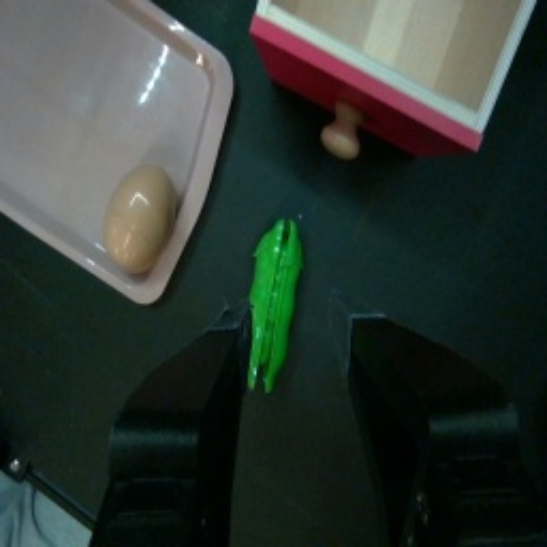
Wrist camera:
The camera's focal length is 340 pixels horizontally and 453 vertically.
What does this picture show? It shows a two-fingered black gripper above a dark tabletop with a green pod-like object, a brown egg on a pale tray and an open red-fronted drawer.
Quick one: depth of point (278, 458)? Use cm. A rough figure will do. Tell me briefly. Point (278, 458) sits about 27 cm away.
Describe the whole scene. A black gripper is open over a dark surface, with a long green object that looks like a pea pod in front of it. At the upper left is a pale pinkish tray holding a brown egg. At the upper right is an open drawer with a red front and a round wooden knob.
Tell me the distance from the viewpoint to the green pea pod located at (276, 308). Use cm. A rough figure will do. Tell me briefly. I'd estimate 23 cm.
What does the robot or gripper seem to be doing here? It seems to be reaching to pick up the green object lying between its fingers.
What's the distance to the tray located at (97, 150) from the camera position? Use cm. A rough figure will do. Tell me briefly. 26 cm or so.
